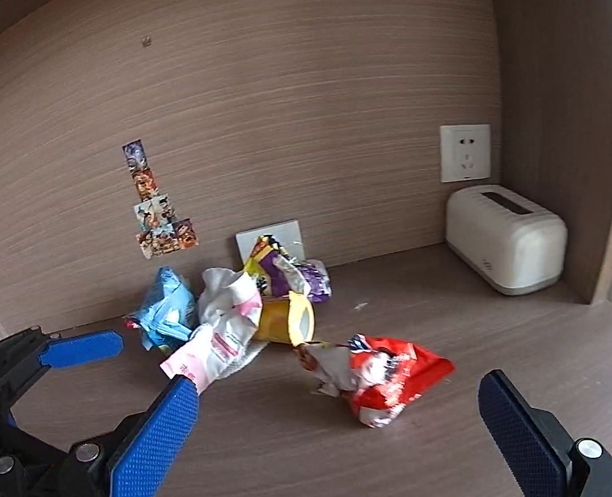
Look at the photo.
Range to point (312, 67) in centimeters? Use a full sentence.
In camera coordinates, point (312, 67) has a depth of 39.1 cm.
Does the gap between the lens and point (176, 84) exceed 70 cm?
No
need distance point (245, 104) to point (290, 462)
(Unit: centimeters) Use a full sentence.
The Euclidean distance from point (245, 104) to point (290, 462) measures 38.8 cm.
